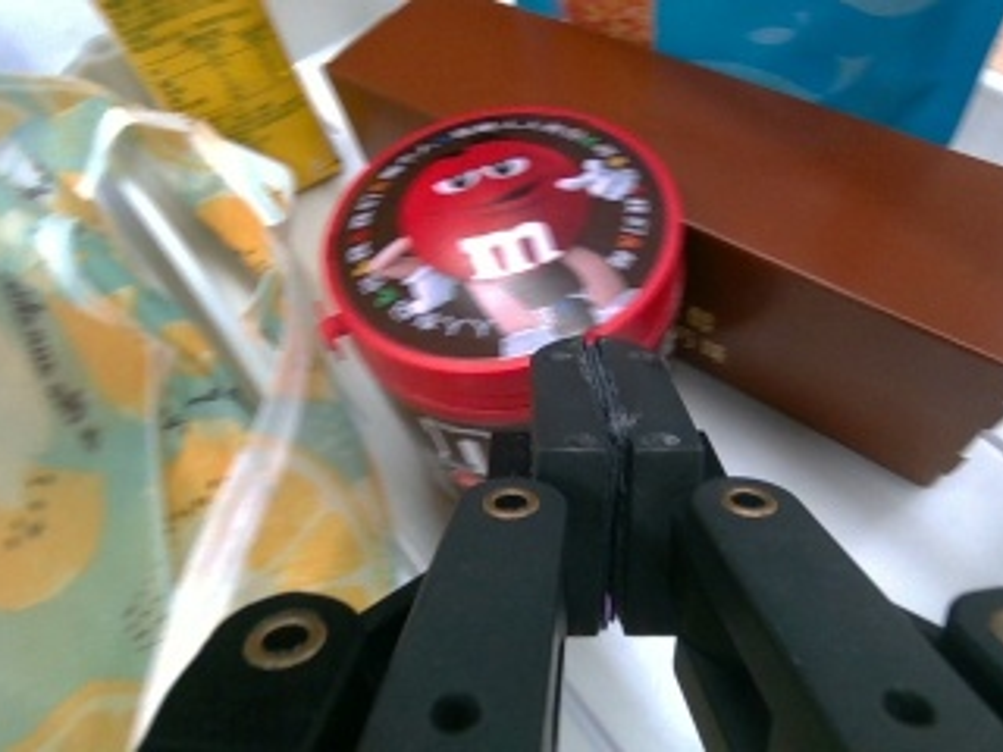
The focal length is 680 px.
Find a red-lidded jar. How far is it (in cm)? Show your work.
Position in the image: (503, 236)
Edge pixels: (369, 362), (649, 152)
Apparent span = √((649 - 369)² + (362 - 152)²) = 350 px
Physical span ≈ 6.6 cm
Depth = focal length · physical span / apparent span = 680 · 6.6 / 350 = 12.8 cm
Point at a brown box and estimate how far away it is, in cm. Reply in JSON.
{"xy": [891, 258], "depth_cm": 13.2}
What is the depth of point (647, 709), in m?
0.143
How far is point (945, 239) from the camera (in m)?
0.133
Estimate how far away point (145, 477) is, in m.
0.122
